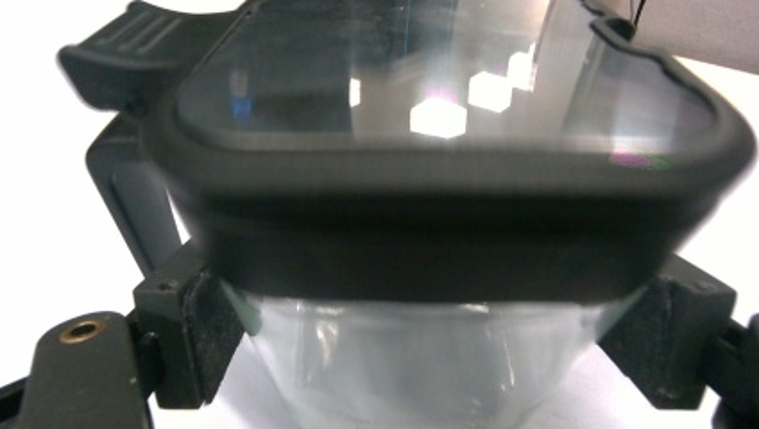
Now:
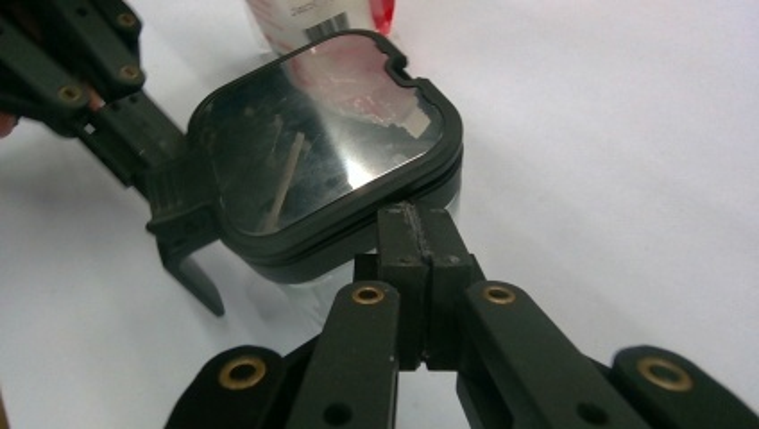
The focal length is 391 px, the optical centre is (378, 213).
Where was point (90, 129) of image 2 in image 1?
moved
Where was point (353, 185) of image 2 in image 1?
moved
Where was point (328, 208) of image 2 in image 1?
moved
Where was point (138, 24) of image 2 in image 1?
moved
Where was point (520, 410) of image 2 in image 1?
on the gripper
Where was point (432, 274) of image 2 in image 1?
moved
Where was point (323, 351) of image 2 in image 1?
on the gripper
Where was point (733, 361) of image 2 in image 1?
out of view
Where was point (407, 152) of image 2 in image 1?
moved
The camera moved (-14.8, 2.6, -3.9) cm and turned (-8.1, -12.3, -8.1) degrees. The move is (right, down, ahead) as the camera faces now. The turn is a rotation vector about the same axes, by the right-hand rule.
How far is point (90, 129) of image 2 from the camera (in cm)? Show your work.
Same point in image 1: it moved, so can't triangulate
Estimated depth ≈ 12.5 cm
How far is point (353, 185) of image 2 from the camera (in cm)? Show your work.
Same point in image 1: it moved, so can't triangulate
Estimated depth ≈ 9.6 cm
